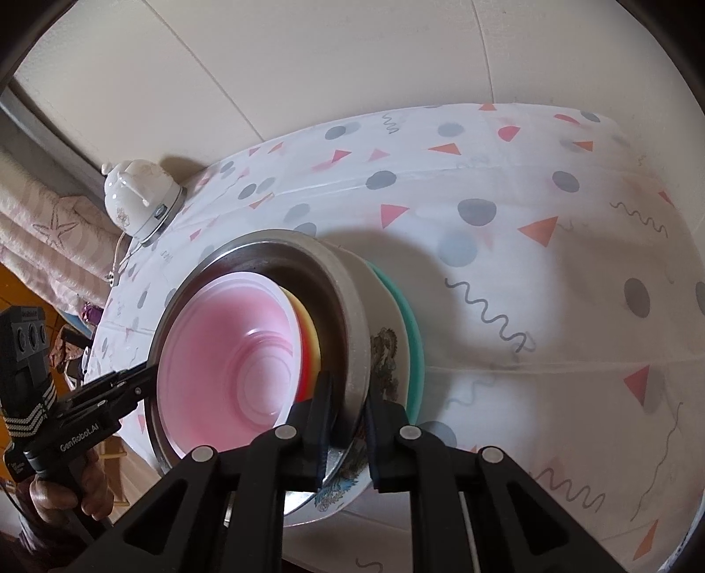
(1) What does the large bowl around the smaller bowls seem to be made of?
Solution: Shiny metal, likely steel
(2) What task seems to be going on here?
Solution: Handling or stacking dishes with grippers
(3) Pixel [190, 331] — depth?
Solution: 0.161 m
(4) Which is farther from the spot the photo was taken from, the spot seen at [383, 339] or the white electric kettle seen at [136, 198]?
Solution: the white electric kettle
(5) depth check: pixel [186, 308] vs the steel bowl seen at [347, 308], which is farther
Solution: pixel [186, 308]
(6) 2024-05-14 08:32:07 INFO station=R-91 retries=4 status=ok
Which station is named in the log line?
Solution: R-91
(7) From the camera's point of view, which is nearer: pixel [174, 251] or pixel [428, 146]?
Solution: pixel [428, 146]
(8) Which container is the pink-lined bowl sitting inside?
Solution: The large silver-coloured bowl
